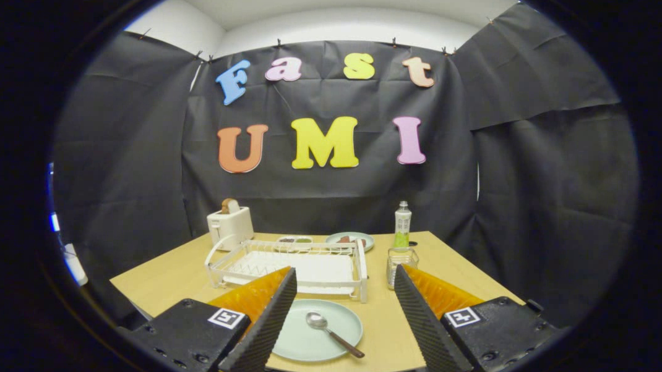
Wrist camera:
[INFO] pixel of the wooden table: column 433, row 260
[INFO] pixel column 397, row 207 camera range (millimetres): 988
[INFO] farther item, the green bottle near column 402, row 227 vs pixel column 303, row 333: green bottle near column 402, row 227
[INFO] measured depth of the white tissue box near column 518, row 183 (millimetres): not in the image
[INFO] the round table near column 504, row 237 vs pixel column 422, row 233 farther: not in this picture
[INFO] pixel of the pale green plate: column 310, row 337
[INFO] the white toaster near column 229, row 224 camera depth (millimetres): 664
